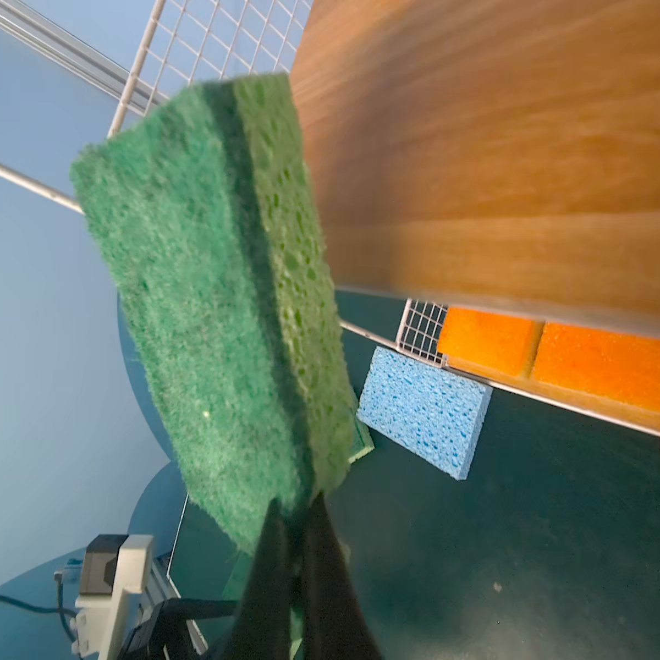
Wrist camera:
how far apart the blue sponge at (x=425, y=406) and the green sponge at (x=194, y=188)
It's about 32.2 centimetres.
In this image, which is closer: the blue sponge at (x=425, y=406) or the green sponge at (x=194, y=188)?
That would be the green sponge.
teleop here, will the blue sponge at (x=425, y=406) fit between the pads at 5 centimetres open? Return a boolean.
false
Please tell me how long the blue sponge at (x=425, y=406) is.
close to 11.7 centimetres
